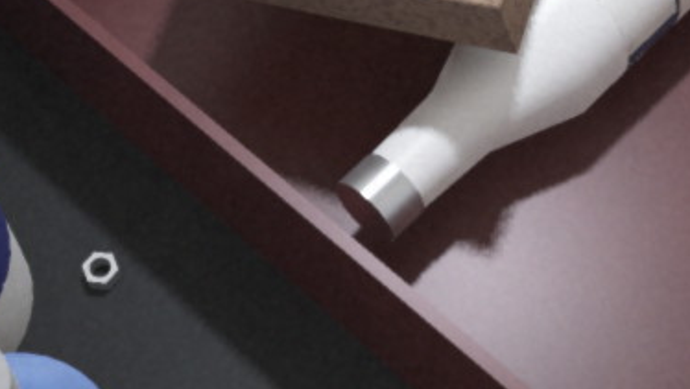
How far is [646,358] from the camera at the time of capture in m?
0.629

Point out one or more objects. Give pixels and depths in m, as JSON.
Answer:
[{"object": "nut", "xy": [95, 264], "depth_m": 0.658}]

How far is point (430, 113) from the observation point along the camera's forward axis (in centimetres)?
63.1

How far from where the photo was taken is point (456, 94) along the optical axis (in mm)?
633

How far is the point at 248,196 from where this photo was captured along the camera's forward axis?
0.616 metres
